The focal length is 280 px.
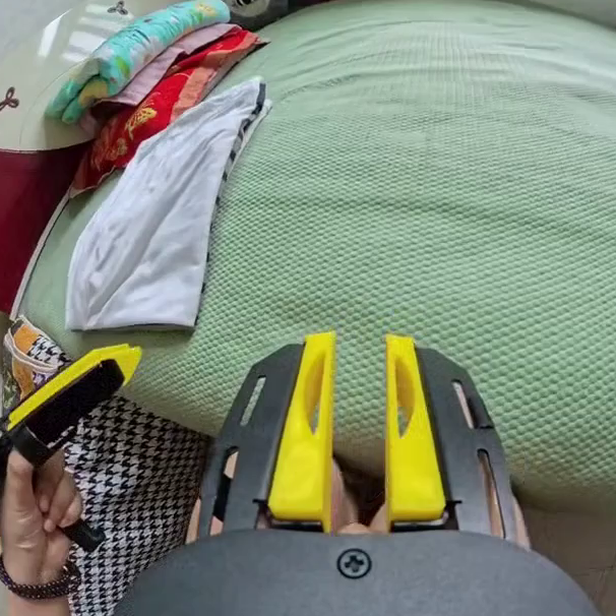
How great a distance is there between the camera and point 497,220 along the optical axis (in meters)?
0.196

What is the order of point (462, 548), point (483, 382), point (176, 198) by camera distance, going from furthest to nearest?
point (176, 198) → point (483, 382) → point (462, 548)

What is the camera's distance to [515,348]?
0.151 metres

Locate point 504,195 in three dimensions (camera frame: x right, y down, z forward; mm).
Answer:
(165, -105, 200)

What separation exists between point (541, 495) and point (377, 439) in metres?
0.137

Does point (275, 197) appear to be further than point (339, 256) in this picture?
Yes

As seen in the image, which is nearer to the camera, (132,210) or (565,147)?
(565,147)

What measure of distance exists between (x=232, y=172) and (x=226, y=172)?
0.083 ft

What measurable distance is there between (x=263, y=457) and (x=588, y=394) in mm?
197

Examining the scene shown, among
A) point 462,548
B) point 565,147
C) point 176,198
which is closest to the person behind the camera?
point 462,548

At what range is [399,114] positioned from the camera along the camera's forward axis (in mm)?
280

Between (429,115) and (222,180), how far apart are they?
0.244 meters

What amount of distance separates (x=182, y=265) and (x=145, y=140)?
0.347 m

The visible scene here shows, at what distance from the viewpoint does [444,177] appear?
0.747 ft

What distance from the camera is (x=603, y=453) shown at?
10.2 centimetres

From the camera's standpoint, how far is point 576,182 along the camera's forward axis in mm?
174

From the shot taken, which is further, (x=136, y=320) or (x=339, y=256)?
(x=136, y=320)

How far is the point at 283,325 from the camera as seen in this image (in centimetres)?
23.8

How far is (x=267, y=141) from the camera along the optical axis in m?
0.334

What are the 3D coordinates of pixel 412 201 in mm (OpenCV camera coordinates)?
(88, -96, 232)

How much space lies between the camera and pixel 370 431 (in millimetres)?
174

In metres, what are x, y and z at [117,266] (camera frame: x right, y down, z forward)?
(-0.248, -0.058, 0.329)

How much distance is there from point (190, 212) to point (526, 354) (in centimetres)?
34.2
